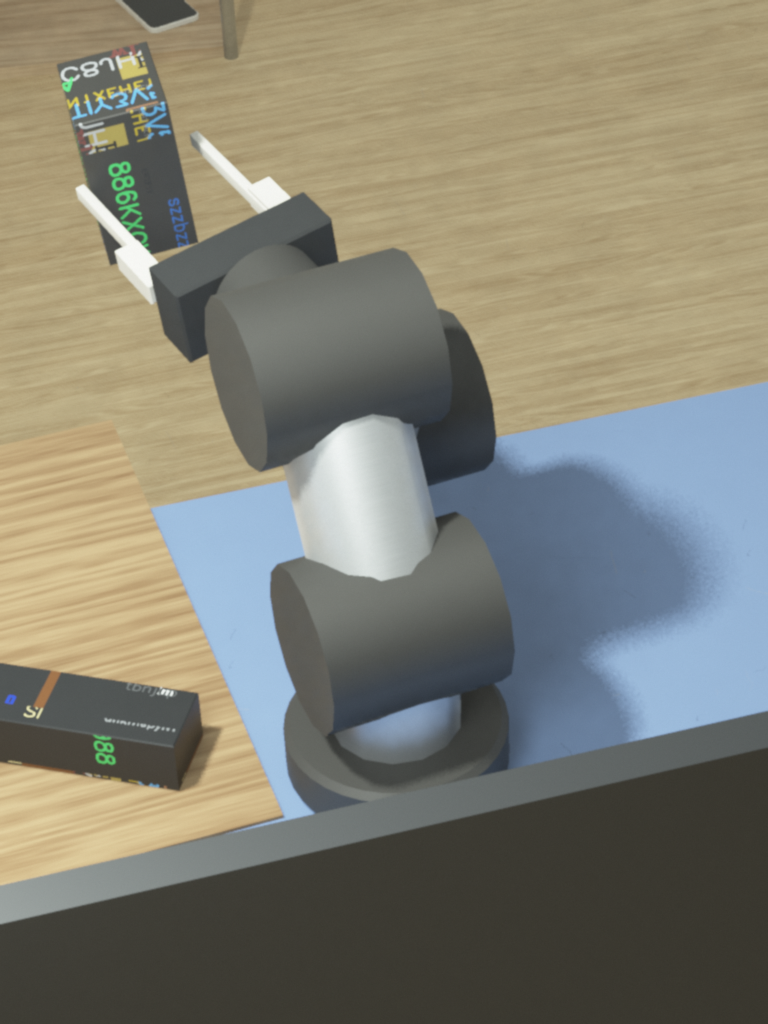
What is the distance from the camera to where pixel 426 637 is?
1.55 m

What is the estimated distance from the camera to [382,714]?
5.150 feet

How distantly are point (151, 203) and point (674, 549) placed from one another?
1.374 feet

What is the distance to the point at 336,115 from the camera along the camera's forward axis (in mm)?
3387

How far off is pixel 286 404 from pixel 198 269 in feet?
0.86

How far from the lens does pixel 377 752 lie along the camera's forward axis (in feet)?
5.28

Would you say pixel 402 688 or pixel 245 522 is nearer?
pixel 402 688

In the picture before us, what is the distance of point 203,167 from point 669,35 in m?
0.63

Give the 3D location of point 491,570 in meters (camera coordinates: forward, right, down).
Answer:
(1.563, 0.060, 0.033)

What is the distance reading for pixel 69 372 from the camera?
300.8 cm

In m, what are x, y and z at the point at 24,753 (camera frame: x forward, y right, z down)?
(1.661, -0.213, 0.143)

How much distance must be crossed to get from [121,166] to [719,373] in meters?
1.23

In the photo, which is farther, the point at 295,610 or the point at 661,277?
the point at 661,277

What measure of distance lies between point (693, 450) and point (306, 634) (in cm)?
42.1

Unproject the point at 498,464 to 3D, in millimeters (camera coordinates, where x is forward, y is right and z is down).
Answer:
(1876, 77, -32)

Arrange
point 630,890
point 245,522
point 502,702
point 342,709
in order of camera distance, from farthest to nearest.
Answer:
1. point 245,522
2. point 502,702
3. point 342,709
4. point 630,890

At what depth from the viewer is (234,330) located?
1.52 m

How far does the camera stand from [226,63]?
3.49m

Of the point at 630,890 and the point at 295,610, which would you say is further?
the point at 295,610

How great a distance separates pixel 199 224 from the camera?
3.22m

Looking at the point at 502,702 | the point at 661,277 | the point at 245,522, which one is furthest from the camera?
the point at 661,277

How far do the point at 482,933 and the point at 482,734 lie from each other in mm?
475

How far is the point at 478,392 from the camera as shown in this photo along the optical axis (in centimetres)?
164.6
